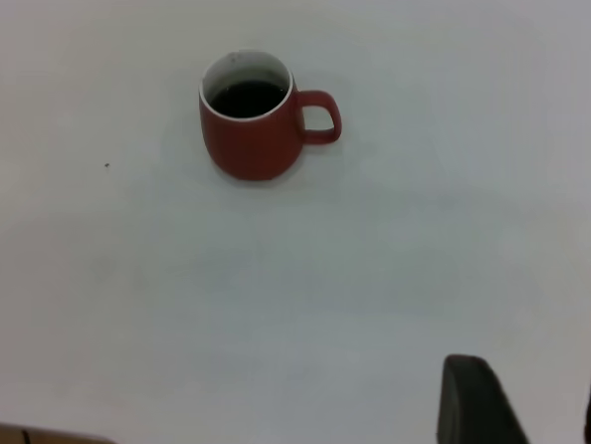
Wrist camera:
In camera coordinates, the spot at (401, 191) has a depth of 57.7 centimeters.
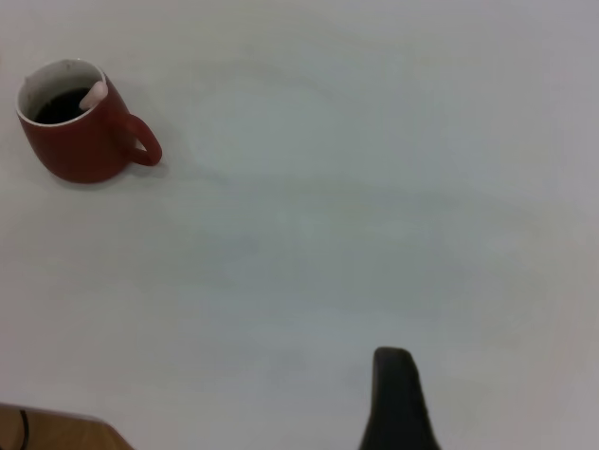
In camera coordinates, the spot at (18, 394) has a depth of 47.1 centimeters.
